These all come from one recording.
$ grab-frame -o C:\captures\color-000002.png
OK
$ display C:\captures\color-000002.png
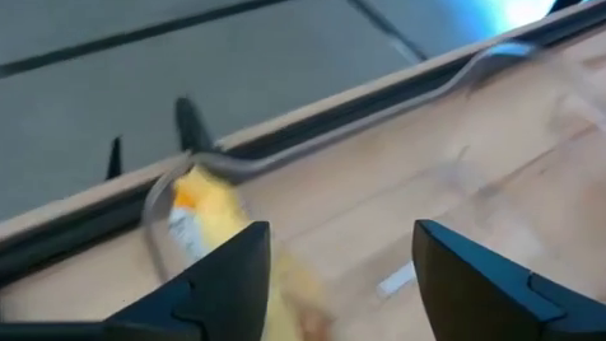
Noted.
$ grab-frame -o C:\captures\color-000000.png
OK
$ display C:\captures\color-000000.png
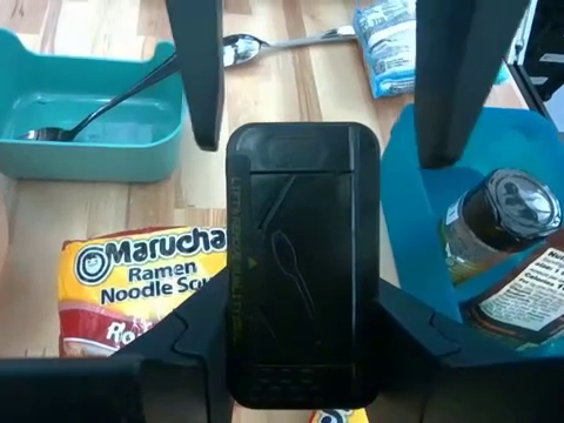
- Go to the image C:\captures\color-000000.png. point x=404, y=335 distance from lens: 2.7 inches
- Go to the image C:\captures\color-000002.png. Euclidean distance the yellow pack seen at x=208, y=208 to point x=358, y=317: 5.3 inches
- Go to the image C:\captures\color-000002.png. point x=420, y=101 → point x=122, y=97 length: 56.8 inches
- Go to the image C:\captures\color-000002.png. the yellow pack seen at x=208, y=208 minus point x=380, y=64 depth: -64.9 inches
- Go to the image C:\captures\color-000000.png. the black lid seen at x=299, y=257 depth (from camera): 2.9 inches
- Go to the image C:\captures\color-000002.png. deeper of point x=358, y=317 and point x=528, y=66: point x=528, y=66
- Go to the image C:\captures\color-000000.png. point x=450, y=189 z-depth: 13.5 inches
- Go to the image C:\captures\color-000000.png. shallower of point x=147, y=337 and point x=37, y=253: point x=147, y=337
